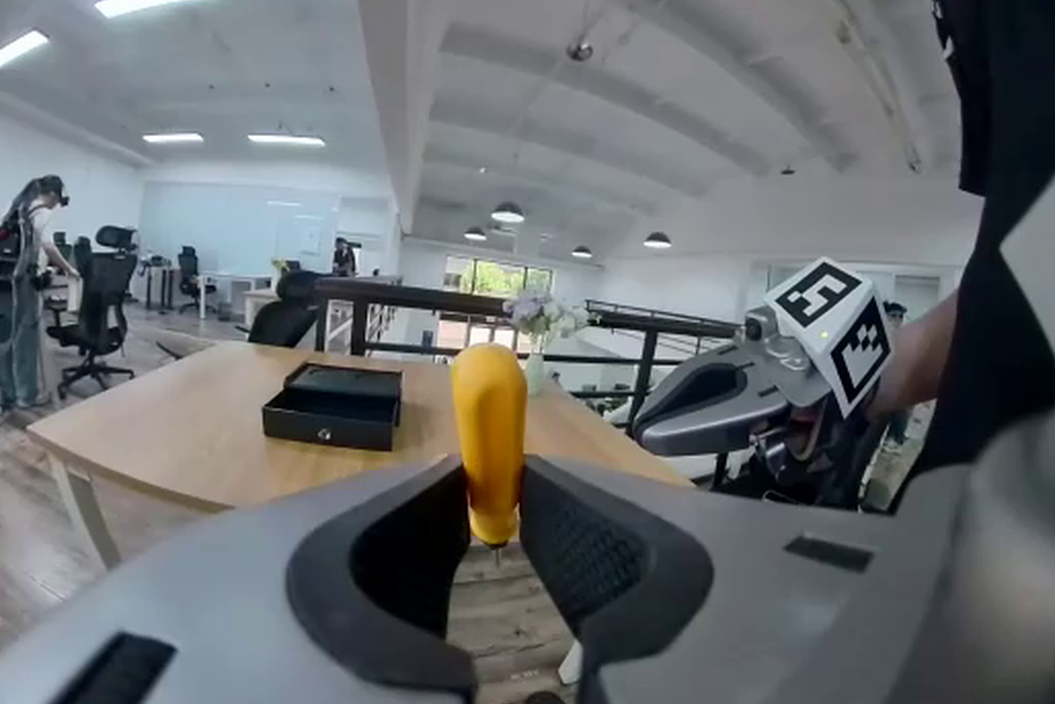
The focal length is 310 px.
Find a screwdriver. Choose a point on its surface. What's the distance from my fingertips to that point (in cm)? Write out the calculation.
Where the fingertips would meet: at (514, 450), depth ≈ 11.0 cm
Screwdriver: at (487, 434), depth ≈ 9.3 cm
Ahead = object depth - fingertip depth = 9.3 - 11.0 = -1.7 cm
Right of the fingertips ≈ -1.0 cm
Down from the fingertips ≈ -1.4 cm
Straight-line distance = √(ahead² + right² + down²) = √((-1.7)² + (-1.0)² + (-1.4)²) = 2.4 cm
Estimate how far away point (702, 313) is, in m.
5.74
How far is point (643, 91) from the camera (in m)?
3.23
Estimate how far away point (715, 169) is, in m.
4.55
